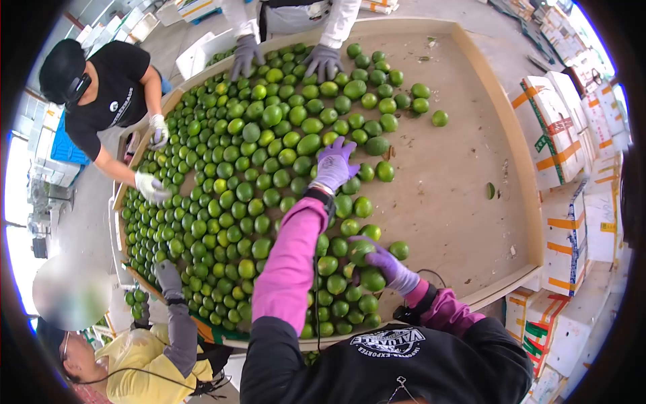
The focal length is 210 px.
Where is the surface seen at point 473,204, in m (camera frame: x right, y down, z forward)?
(0.468, 0.028, 0.516)

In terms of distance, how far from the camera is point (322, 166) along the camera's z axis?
0.479 m

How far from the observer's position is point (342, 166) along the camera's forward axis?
1.513ft

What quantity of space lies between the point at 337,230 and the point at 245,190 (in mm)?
285

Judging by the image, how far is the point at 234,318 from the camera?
0.542m

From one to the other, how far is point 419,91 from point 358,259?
20.66 inches

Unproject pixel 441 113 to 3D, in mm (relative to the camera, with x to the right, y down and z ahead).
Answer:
(362, -248, 515)

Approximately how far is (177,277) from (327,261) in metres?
0.496

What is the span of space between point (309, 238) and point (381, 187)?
0.929ft

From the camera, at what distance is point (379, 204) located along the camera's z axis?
0.560m

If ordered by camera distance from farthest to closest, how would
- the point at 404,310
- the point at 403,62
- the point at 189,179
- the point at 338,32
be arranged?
the point at 189,179 > the point at 403,62 > the point at 338,32 > the point at 404,310

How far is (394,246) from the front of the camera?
0.512 meters

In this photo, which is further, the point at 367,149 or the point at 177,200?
the point at 177,200

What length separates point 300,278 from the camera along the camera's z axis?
34.9 centimetres

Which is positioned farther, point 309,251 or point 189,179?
point 189,179

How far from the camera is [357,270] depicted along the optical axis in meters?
0.403

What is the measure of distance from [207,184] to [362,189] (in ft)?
1.610

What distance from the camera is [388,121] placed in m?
0.537

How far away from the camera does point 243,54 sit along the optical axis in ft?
1.766

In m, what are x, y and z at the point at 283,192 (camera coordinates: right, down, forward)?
(-0.112, -0.009, 0.592)

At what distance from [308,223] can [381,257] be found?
15.0cm

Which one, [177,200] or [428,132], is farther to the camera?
[177,200]

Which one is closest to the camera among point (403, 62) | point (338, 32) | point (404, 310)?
point (404, 310)
